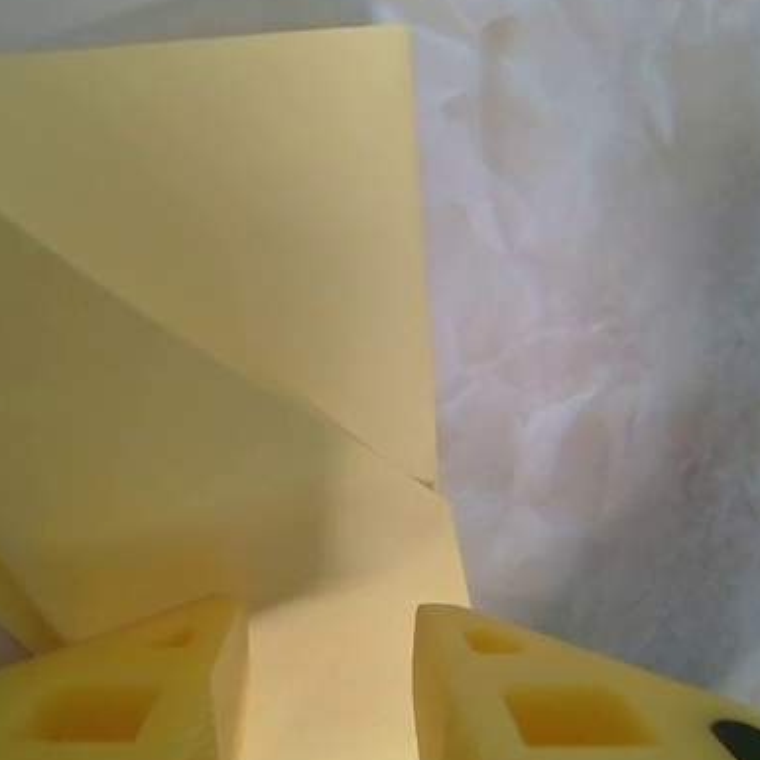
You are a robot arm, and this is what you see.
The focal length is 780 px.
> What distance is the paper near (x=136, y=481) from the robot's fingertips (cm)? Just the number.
3.2
